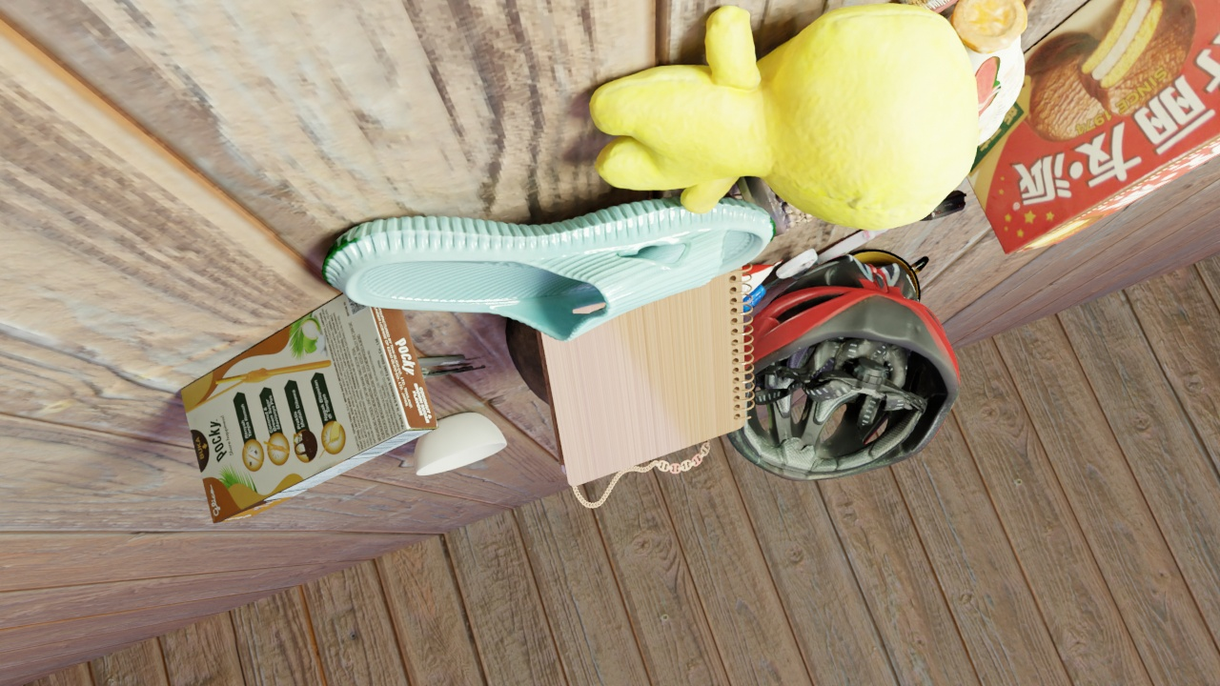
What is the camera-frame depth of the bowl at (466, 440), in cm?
106.5
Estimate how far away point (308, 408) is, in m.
0.584
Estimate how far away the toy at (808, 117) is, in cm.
44.2
